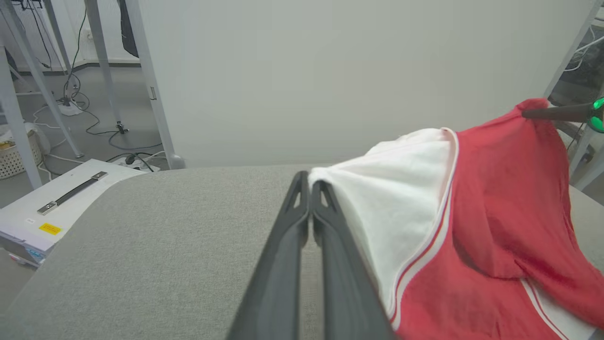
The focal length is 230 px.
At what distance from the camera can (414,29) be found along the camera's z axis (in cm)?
53.0

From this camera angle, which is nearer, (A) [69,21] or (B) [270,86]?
(B) [270,86]

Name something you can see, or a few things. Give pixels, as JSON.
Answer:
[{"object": "sleeve", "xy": [391, 208]}]

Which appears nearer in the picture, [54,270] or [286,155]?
[54,270]

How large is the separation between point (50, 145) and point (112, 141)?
0.885ft

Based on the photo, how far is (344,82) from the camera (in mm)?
572

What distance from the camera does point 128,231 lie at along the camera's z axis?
1.045 ft

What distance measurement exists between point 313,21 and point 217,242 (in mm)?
463

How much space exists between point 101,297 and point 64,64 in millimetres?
2457

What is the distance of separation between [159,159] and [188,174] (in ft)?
2.501

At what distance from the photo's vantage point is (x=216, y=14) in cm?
44.3

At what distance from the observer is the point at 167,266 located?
0.278m

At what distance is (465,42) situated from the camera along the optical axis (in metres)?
0.565

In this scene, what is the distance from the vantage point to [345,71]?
1.824 feet

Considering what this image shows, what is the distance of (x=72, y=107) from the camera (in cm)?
140.7

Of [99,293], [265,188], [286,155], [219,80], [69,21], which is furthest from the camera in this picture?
[69,21]

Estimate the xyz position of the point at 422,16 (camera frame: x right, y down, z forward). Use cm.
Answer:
(27.6, -33.4, 51.6)

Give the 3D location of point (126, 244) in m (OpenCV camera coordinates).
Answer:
(-0.236, 0.110, 0.300)
